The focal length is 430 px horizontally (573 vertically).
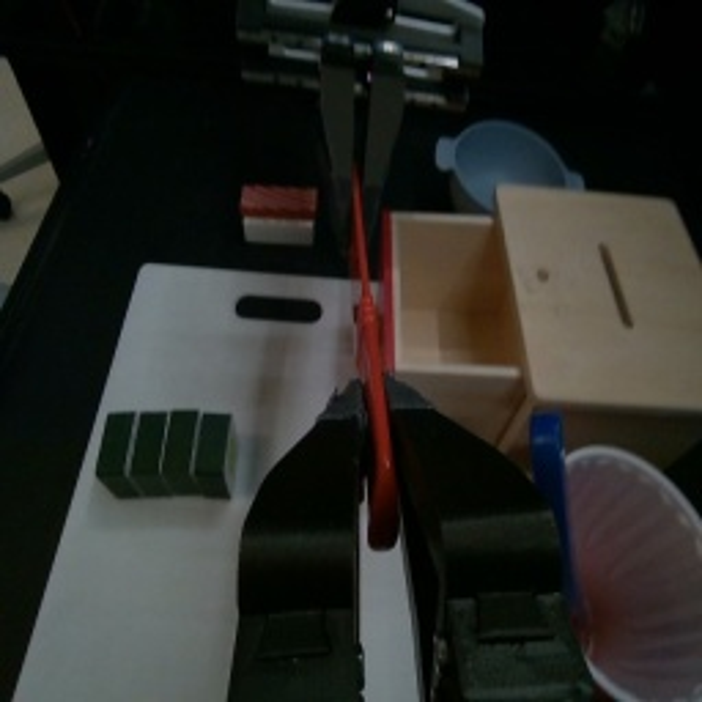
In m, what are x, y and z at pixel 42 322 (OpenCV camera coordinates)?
(-0.276, -0.020, 0.376)

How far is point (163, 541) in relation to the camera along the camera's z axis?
0.307m

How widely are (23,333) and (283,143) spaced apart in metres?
0.303

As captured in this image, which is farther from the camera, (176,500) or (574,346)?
(176,500)

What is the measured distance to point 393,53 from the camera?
242 mm

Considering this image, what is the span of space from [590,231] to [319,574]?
343 mm

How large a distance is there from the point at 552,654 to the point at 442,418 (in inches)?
1.85

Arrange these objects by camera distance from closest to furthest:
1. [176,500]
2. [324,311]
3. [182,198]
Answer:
[176,500], [324,311], [182,198]

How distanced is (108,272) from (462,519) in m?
0.425

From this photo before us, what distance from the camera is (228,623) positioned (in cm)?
28.9

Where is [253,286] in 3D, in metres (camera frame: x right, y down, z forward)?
(-0.097, -0.047, 0.415)

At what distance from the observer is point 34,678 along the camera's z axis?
265 mm

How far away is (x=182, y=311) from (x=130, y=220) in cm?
11.0

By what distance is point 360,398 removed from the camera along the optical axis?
0.398ft

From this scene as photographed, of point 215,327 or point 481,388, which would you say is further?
point 215,327

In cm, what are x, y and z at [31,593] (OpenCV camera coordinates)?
(-21.6, 12.2, 28.5)

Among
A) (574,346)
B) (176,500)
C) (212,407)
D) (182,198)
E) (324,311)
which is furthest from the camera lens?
(182,198)

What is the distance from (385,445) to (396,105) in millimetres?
194

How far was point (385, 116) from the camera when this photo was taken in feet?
0.839

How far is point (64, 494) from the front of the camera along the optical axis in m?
0.314

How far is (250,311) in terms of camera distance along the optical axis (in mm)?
402

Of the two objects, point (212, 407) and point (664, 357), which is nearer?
point (664, 357)

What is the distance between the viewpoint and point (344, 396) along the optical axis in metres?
0.122
